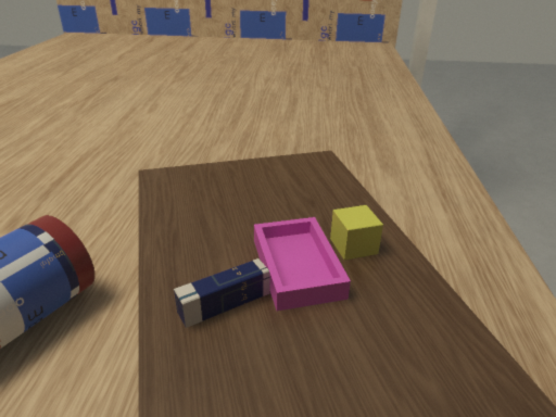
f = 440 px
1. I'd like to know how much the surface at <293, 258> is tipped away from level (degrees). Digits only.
0
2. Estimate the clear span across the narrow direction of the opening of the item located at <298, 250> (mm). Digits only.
49
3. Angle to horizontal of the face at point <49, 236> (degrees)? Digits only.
24
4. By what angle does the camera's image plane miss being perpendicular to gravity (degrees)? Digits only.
58
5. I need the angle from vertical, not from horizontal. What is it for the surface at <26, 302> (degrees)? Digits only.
9
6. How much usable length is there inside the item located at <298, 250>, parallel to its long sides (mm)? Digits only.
83
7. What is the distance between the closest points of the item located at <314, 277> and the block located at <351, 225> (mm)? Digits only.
13
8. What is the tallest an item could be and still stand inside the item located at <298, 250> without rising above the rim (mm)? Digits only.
14
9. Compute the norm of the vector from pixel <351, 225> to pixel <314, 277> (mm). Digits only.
59
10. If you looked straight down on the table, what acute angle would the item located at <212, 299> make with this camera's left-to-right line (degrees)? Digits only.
31
